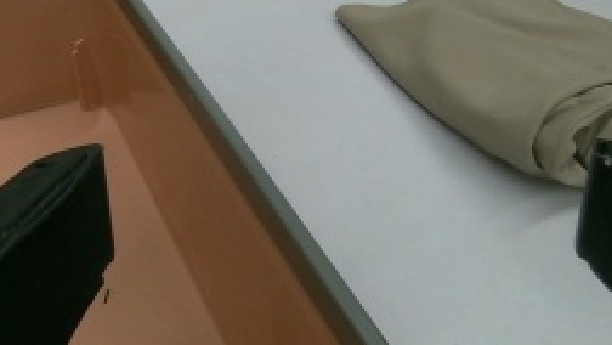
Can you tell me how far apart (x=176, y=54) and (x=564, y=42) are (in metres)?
0.252

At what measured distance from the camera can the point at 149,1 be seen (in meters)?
0.360

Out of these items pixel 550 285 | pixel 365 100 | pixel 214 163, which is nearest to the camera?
pixel 214 163

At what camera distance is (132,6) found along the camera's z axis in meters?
0.191

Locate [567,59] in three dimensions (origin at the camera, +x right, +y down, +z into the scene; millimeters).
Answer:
(148, -64, 300)

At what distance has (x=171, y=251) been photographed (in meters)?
0.223

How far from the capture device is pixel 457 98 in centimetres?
27.7

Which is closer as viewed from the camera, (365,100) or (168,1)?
(365,100)

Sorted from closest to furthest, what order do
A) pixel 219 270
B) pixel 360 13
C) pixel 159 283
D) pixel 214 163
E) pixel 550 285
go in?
pixel 214 163
pixel 219 270
pixel 159 283
pixel 550 285
pixel 360 13

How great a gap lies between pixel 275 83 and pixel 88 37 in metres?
0.109

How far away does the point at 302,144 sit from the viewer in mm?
277

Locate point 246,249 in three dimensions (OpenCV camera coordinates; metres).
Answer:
(-0.017, 0.022, 0.153)

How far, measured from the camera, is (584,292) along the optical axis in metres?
0.232

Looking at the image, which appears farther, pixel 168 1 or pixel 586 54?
pixel 168 1

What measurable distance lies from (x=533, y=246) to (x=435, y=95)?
0.304 ft

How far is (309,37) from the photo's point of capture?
34.9 cm

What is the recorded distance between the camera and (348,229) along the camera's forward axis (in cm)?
24.2

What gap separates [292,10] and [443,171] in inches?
6.68

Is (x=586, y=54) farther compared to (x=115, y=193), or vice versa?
(x=586, y=54)

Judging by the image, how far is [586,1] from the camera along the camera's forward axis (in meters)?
0.425

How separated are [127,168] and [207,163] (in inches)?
4.10

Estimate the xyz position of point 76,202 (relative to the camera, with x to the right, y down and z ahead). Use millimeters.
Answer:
(-36, 5, 81)

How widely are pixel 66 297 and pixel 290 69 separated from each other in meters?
0.257
